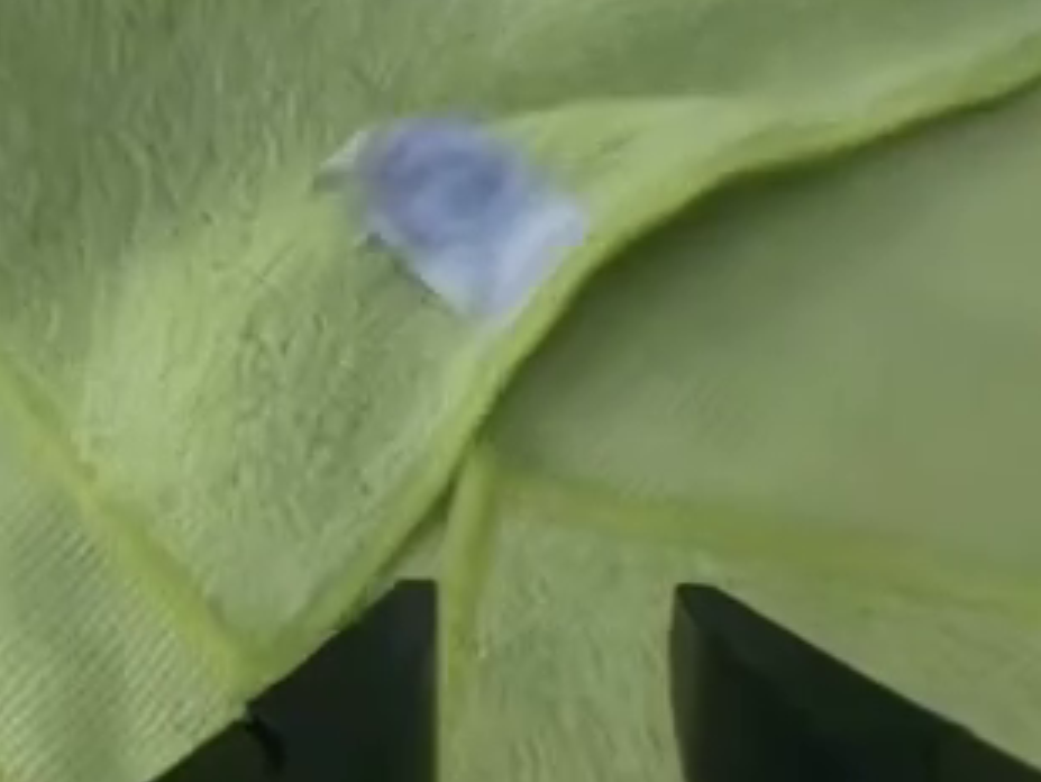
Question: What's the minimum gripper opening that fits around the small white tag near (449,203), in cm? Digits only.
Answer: 2.2

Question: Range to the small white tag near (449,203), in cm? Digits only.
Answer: 15.0

